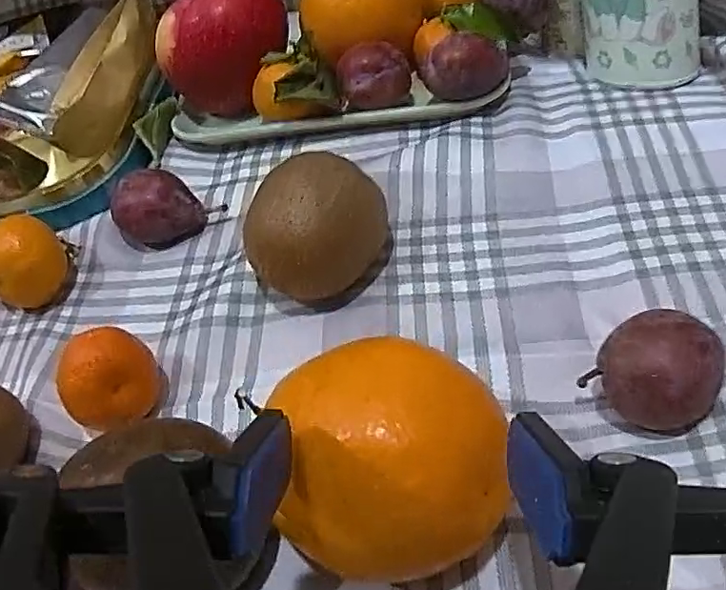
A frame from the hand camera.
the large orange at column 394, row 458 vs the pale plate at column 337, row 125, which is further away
the pale plate
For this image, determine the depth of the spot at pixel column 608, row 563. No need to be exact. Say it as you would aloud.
seven centimetres
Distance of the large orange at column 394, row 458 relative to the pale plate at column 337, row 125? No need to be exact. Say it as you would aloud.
twenty-two centimetres
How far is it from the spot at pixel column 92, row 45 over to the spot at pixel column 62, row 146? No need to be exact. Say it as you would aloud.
seven centimetres
